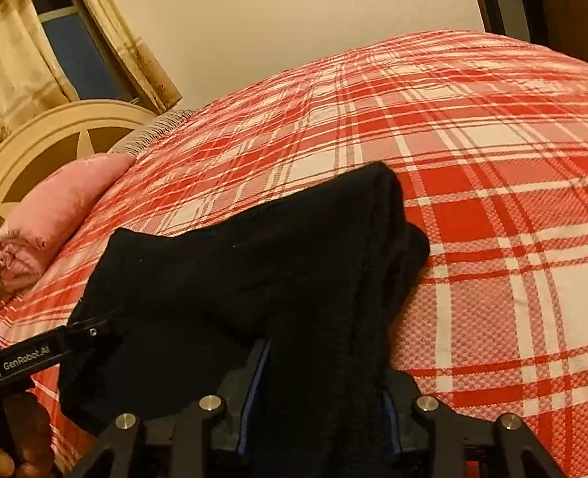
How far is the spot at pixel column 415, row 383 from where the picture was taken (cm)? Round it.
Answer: 8
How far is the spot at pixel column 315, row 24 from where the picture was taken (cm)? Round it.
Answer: 159
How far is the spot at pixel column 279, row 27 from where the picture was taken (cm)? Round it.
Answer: 158
